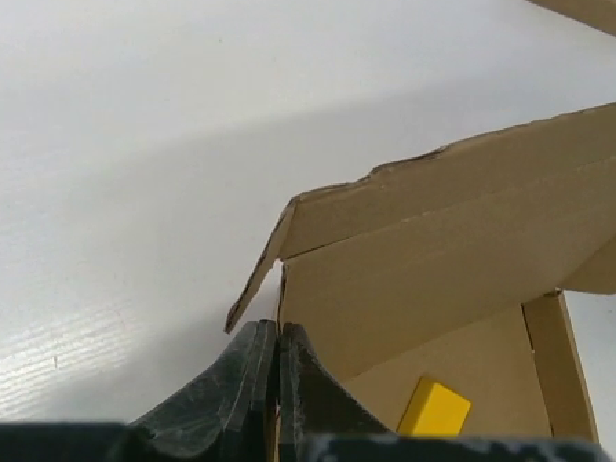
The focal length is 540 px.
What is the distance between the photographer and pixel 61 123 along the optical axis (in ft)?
0.957

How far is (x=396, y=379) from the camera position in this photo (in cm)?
30.4

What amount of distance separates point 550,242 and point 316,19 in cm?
22.8

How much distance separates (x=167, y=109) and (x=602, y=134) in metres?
0.231

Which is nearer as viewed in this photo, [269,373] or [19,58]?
[269,373]

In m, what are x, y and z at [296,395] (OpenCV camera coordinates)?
(-0.002, 0.028, 0.090)

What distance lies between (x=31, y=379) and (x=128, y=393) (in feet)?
0.153

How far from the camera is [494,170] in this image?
0.158m

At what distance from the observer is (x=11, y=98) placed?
28.5 cm

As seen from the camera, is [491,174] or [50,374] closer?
[491,174]

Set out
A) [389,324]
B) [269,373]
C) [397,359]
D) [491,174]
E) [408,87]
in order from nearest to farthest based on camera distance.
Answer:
[269,373] → [491,174] → [389,324] → [397,359] → [408,87]

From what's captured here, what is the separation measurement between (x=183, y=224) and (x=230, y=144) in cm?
5.8

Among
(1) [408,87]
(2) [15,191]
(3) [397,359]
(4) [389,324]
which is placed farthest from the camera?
(1) [408,87]

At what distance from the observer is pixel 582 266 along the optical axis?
285 millimetres

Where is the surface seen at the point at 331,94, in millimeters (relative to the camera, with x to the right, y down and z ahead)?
(15, -89, 364)

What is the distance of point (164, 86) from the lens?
0.320m

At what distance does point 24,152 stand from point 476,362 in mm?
284

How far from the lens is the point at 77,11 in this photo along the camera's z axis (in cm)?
31.3

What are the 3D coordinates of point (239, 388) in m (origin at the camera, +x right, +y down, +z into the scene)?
(-0.012, 0.028, 0.093)

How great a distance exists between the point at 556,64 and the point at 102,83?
0.361 metres

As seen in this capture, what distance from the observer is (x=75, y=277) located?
0.895 ft

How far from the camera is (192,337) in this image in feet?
0.942
